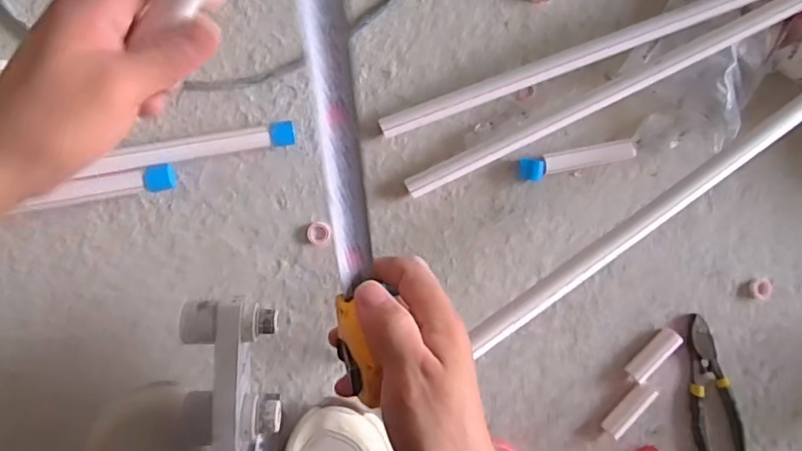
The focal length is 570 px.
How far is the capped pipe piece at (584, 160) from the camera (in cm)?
57.0
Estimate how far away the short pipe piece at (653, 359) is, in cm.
57.7
